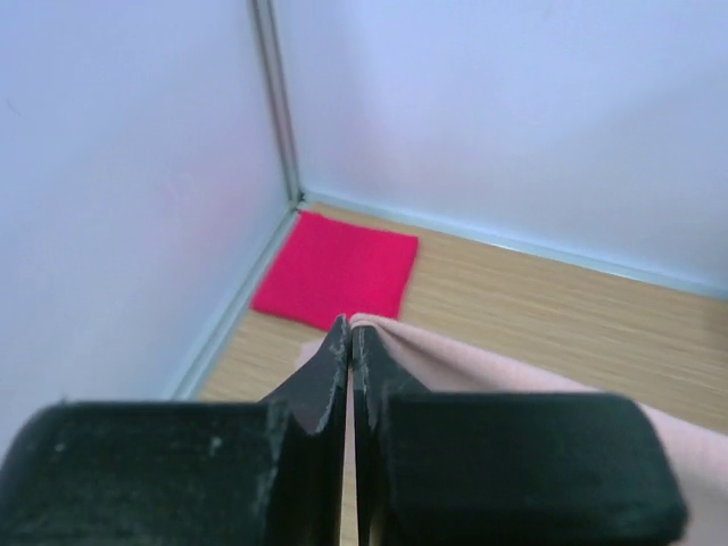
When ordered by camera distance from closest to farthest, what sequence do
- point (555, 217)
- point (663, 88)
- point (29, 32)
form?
point (29, 32), point (663, 88), point (555, 217)

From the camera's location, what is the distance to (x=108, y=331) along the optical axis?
534 mm

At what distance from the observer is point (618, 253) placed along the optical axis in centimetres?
77.9

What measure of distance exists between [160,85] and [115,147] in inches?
3.81

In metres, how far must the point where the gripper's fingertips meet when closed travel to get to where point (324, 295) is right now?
0.591

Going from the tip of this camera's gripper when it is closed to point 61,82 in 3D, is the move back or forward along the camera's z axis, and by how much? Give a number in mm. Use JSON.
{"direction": "forward", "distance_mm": 253}

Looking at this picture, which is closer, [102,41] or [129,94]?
[102,41]

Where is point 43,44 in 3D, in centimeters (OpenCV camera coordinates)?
(-27.6, -19.8, 37.9)

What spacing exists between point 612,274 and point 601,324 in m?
0.112

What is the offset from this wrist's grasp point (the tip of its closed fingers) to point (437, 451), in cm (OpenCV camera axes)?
(0.9, -0.5, -11.6)

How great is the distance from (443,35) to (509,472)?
0.669 meters

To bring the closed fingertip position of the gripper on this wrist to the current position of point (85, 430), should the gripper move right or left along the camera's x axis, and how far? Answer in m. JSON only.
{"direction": "left", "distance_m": 0.017}

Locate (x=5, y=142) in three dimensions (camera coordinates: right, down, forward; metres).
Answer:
(-0.301, -0.111, 0.369)

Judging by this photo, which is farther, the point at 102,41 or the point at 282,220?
the point at 282,220

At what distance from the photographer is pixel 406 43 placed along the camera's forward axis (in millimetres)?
625

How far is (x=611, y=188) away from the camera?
2.262 feet

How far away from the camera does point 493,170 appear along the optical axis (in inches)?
28.98

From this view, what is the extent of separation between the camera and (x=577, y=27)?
1.775ft

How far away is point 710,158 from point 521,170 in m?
0.249

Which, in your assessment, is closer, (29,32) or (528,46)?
(29,32)

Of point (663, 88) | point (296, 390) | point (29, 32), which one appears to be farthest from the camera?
point (663, 88)

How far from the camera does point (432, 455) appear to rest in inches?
1.34

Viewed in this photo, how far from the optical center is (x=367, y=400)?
81mm

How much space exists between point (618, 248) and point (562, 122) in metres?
0.272

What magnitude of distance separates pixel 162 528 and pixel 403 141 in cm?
76.9

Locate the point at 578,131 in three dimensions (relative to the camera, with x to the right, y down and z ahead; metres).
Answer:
(0.307, -0.207, 0.638)

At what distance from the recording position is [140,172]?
0.521 meters
